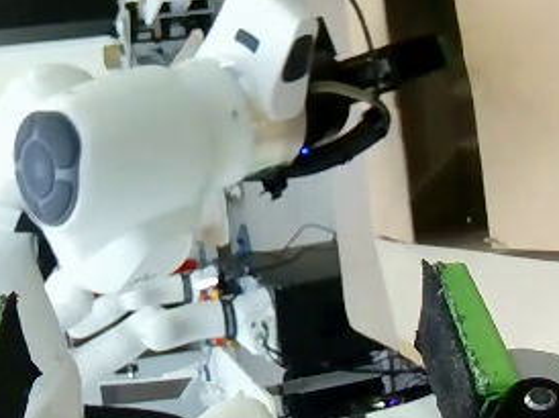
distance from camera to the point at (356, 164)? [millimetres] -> 1020
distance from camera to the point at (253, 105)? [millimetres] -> 465
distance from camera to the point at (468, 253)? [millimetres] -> 548
